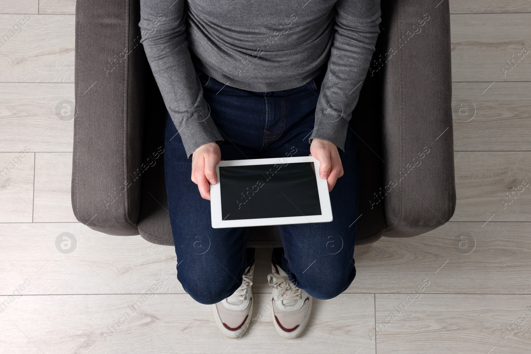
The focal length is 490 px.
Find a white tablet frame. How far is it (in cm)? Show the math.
Pixel: (269, 221)
Endpoints: (210, 199), (329, 194)
Size in the image = √((329 - 210)² + (199 - 194)²) = 119 px
True size ≈ 23.5 cm
Depth = focal length × true size / size in the image = 490 × 23.5 / 119 = 96.8 cm
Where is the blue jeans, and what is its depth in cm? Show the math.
Pixel: (260, 140)
Endpoints: (244, 90), (294, 284)
Size in the image = √((294 - 244)² + (284 - 90)²) = 200 px
True size ≈ 44.1 cm
Depth = focal length × true size / size in the image = 490 × 44.1 / 200 = 108.0 cm
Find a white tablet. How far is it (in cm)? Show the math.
Pixel: (269, 193)
Endpoints: (210, 195), (327, 190)
Size in the image = √((327 - 210)² + (195 - 190)²) = 117 px
True size ≈ 23.4 cm
Depth = focal length × true size / size in the image = 490 × 23.4 / 117 = 98.0 cm
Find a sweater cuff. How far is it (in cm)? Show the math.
Pixel: (198, 135)
Endpoints: (182, 140), (217, 128)
Size in the image = √((217 - 182)² + (140 - 128)²) = 37 px
True size ≈ 7.7 cm
Depth = focal length × true size / size in the image = 490 × 7.7 / 37 = 102.0 cm
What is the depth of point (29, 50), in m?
1.509
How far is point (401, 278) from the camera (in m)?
1.412
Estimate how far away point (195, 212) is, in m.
1.037
